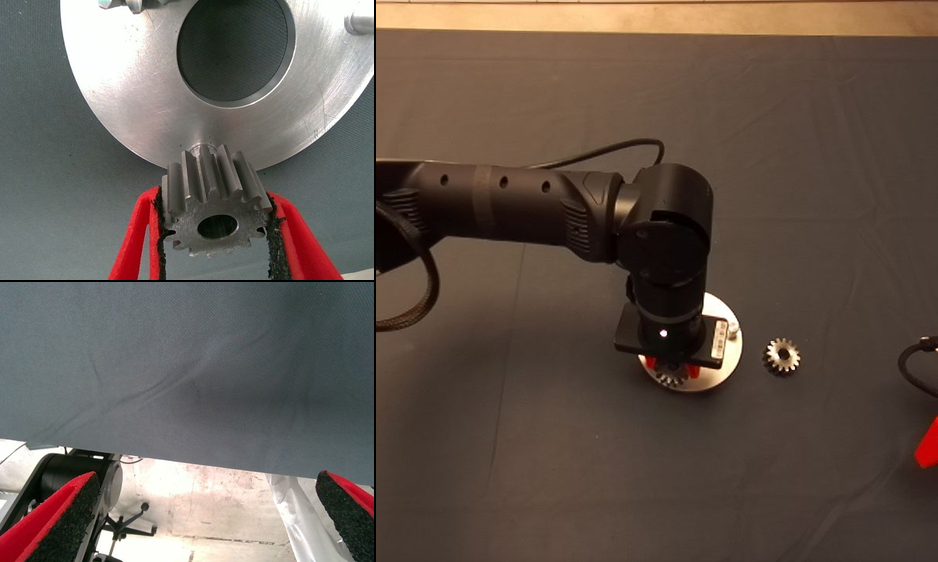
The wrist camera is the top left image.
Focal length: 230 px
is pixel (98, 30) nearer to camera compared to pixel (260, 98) yes
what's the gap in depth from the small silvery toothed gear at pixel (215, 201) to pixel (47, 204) 2.6 in
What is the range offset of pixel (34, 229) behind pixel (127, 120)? 1.7 in
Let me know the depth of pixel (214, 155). 3.5 in
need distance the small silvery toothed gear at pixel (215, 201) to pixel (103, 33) 2.9 in
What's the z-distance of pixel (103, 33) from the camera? 3.4 in
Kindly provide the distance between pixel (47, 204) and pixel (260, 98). 5.4 in
